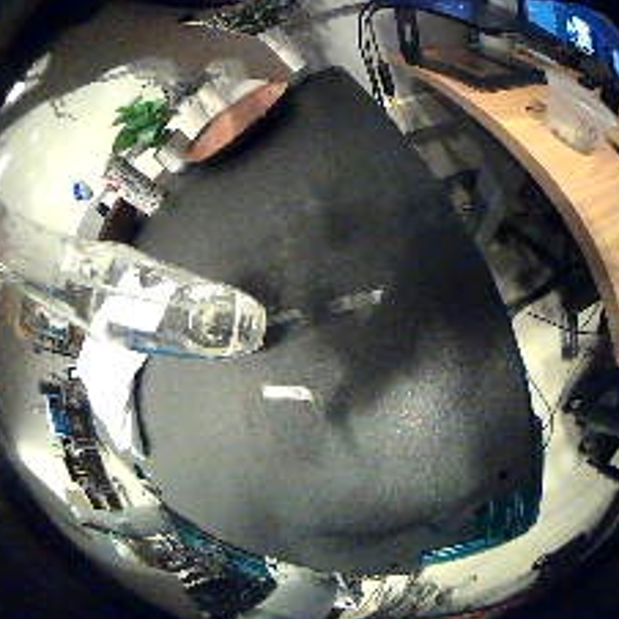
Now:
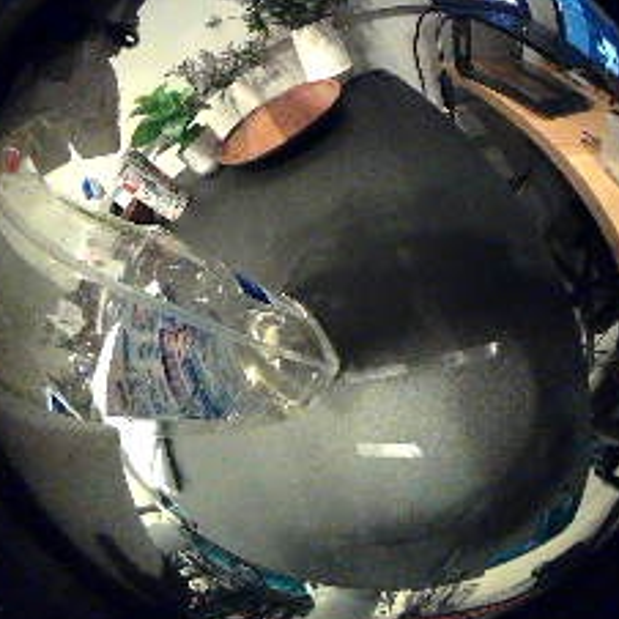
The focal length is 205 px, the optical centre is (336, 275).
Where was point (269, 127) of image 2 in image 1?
[227, 127]
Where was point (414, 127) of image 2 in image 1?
[349, 115]
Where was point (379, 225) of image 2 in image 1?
[301, 201]
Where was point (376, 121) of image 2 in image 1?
[318, 114]
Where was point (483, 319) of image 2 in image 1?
[381, 271]
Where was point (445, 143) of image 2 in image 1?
[371, 126]
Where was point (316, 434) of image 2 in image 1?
[243, 380]
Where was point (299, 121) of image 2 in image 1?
[252, 121]
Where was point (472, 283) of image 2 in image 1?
[373, 241]
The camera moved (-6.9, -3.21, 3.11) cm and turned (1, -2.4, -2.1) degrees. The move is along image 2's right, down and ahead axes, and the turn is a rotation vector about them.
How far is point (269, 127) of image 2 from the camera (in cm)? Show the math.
Match in image 1: (227, 127)
Lens distortion: too large to triangulate
Depth: about 30.5 cm
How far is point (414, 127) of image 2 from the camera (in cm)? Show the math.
Match in image 1: (349, 115)
Lens distortion: too large to triangulate
Depth: about 23.3 cm
